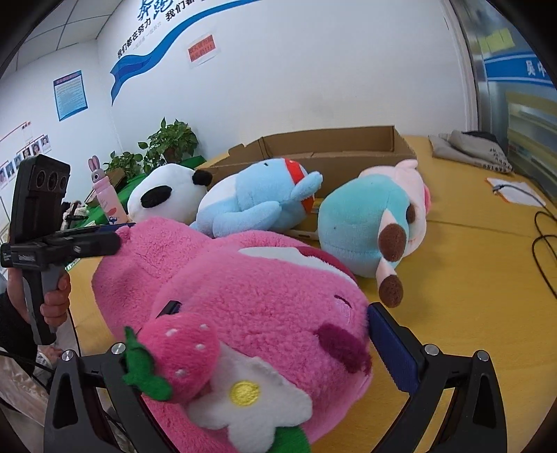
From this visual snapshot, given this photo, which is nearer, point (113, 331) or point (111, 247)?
point (113, 331)

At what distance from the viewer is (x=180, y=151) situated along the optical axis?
4.137 ft

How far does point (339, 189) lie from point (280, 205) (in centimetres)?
7.1

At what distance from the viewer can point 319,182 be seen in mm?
230

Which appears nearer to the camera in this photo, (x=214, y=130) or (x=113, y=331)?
(x=113, y=331)

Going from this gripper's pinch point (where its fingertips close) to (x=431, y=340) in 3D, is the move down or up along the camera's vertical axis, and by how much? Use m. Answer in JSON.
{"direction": "down", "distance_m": 0.050}

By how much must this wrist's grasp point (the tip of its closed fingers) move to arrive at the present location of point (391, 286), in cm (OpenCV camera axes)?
(8.7, -0.1, 1.4)

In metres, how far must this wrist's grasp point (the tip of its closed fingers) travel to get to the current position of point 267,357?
0.053

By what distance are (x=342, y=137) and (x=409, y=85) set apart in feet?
1.758

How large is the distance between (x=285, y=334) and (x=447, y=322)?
0.556 ft

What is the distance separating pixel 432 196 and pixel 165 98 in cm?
179.3

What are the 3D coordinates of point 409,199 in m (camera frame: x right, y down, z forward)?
(0.129, -0.040, 0.173)

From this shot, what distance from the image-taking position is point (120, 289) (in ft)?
0.508

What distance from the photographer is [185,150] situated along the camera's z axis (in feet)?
4.219

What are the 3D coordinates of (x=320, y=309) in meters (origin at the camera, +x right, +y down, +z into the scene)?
(0.021, 0.032, 0.095)

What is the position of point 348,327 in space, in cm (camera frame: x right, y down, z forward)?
(3.6, 4.2, 9.4)

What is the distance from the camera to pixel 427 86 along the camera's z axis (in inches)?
22.52

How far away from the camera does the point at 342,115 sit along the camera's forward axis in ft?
2.860

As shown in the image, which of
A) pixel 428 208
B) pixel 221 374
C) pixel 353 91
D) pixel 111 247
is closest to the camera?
pixel 221 374

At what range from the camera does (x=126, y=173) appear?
1.743m

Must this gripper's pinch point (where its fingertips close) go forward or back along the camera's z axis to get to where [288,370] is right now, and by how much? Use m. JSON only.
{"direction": "back", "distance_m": 0.055}

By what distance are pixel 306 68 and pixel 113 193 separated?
3.269 ft

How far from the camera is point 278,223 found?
252 millimetres

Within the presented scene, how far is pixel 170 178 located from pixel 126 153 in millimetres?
2232

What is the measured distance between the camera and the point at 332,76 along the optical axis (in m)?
0.761

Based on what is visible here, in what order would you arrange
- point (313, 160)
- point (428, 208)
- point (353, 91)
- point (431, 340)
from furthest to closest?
point (353, 91) > point (313, 160) > point (428, 208) > point (431, 340)

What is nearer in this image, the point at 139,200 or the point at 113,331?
the point at 113,331
